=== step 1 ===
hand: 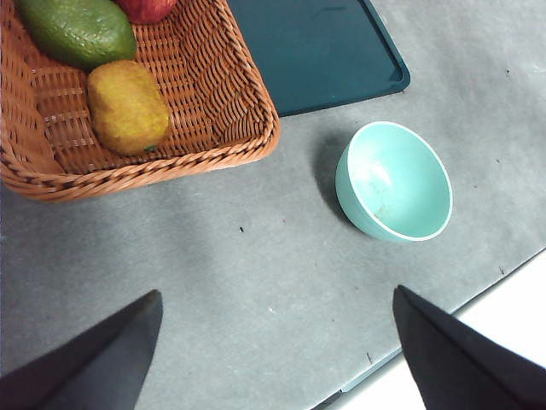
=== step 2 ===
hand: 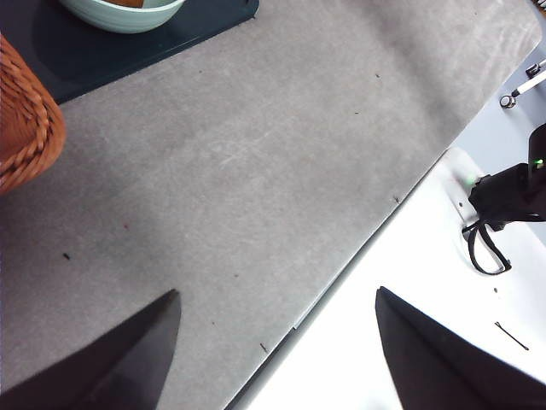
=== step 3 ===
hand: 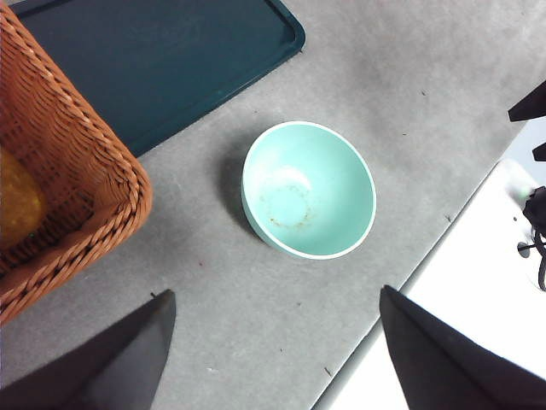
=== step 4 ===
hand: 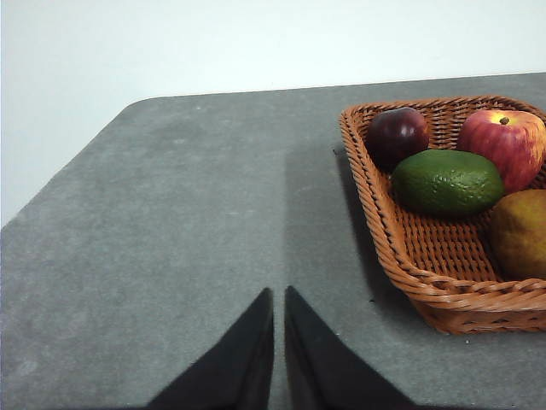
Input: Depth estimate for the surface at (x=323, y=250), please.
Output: 0.319 metres
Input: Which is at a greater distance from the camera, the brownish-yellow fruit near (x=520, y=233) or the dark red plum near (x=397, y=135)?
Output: the dark red plum
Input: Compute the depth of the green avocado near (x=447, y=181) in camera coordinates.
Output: 0.293 metres
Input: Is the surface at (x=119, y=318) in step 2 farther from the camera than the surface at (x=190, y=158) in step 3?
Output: no
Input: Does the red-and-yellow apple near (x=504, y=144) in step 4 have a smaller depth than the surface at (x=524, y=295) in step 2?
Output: yes
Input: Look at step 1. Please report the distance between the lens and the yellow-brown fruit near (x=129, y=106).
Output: 0.271 metres
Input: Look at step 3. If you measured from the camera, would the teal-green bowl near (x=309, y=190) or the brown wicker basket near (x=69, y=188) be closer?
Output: the brown wicker basket
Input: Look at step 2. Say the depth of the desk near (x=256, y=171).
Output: 0.354 metres
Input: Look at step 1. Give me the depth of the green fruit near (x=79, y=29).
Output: 0.276 metres
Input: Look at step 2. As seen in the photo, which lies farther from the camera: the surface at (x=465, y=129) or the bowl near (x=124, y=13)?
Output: the surface at (x=465, y=129)
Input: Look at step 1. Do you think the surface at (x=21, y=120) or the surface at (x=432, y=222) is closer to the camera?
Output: the surface at (x=21, y=120)
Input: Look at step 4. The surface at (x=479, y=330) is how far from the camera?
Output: 0.236 metres
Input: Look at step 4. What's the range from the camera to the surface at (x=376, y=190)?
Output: 0.282 metres
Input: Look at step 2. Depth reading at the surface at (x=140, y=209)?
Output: 0.296 metres
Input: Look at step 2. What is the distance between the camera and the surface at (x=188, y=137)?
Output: 0.333 metres
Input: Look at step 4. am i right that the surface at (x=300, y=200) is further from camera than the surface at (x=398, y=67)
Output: no
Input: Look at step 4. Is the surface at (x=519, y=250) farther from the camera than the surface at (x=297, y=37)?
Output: no
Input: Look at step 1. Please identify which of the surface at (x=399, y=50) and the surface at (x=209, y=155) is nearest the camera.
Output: the surface at (x=209, y=155)
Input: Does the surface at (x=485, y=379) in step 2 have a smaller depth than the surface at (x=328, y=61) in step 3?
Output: yes
